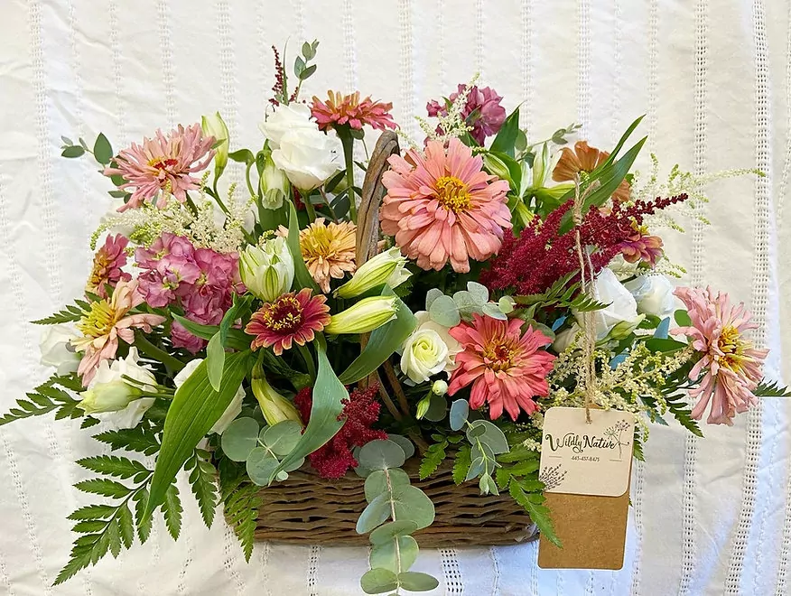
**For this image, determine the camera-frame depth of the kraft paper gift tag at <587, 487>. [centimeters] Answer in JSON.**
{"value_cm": 58.9}

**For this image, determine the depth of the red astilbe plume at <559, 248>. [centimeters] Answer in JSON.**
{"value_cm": 55.9}

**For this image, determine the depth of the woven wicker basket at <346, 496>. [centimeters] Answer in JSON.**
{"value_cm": 61.4}

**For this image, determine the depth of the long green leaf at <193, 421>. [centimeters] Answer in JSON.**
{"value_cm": 53.4}

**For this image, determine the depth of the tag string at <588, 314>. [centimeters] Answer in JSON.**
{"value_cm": 57.6}

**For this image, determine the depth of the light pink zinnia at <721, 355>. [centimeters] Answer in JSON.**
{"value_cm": 57.3}

